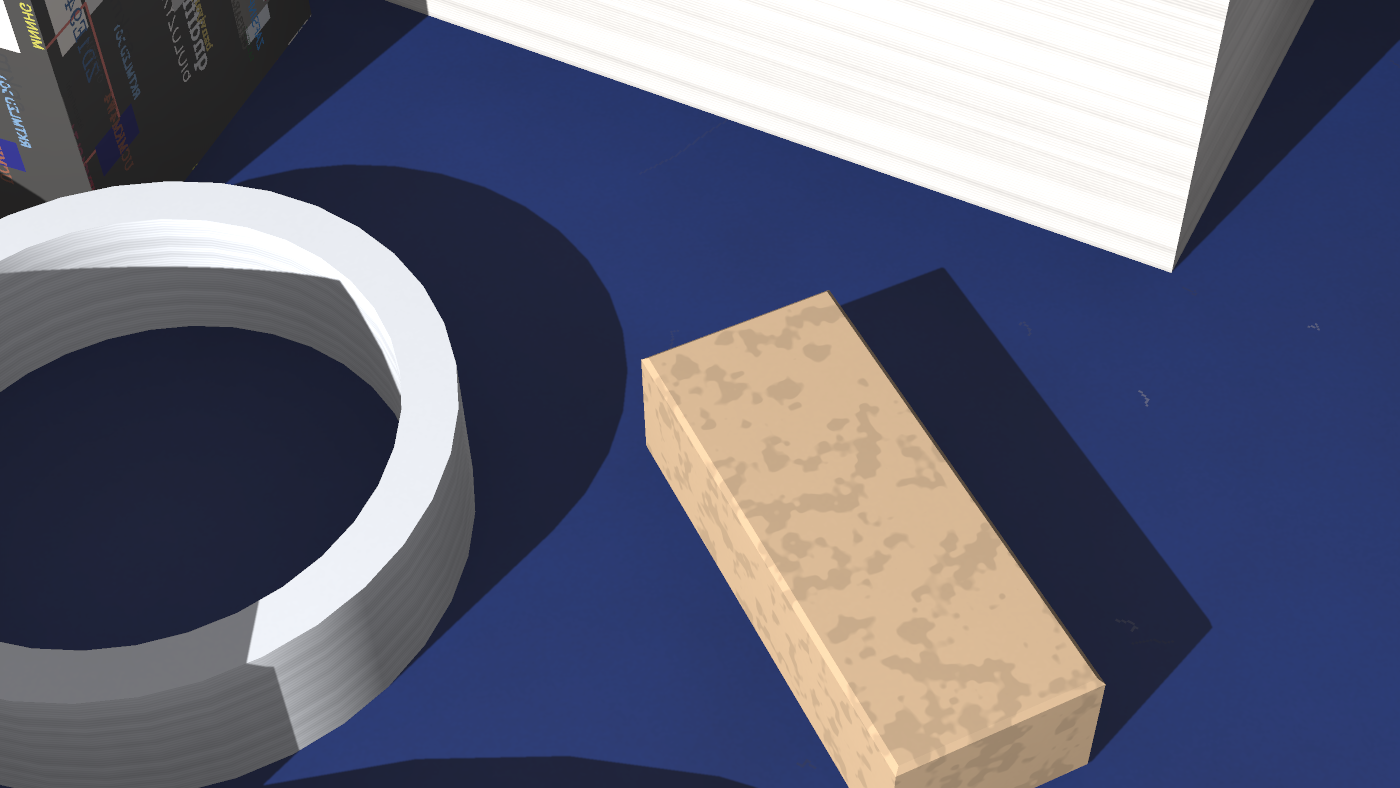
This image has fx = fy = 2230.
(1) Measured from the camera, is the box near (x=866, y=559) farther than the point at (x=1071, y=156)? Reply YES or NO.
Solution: NO
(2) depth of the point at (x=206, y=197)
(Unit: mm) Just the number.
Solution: 334
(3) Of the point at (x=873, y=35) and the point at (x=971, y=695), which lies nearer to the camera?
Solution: point at (x=971, y=695)
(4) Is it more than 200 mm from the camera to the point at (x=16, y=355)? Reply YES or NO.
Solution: YES
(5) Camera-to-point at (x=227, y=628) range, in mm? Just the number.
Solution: 284
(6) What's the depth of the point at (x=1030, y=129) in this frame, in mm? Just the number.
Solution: 346
